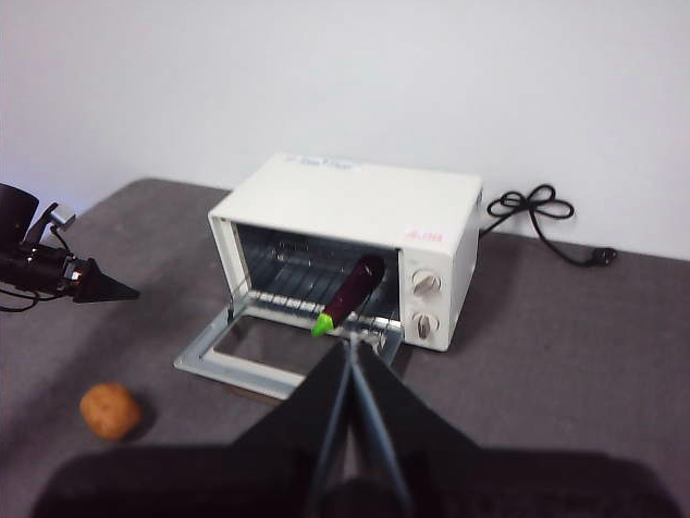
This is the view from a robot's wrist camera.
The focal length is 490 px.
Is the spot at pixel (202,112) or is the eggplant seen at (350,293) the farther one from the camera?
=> That would be the spot at pixel (202,112).
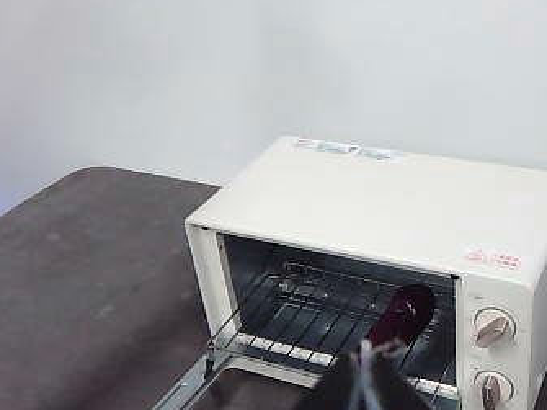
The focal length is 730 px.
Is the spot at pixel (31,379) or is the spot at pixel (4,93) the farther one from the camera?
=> That would be the spot at pixel (4,93).
